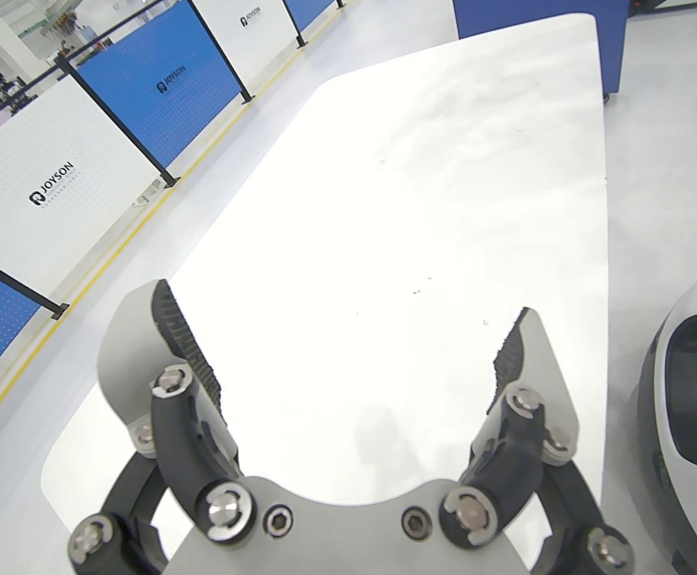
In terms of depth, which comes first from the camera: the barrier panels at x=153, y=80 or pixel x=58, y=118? pixel x=58, y=118
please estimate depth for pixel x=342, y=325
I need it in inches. 13.6in
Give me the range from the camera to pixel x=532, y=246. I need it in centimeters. 31.1cm
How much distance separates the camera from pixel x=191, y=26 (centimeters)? 303.8cm
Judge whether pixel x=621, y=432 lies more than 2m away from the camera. no
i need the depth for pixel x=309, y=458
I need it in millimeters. 272mm
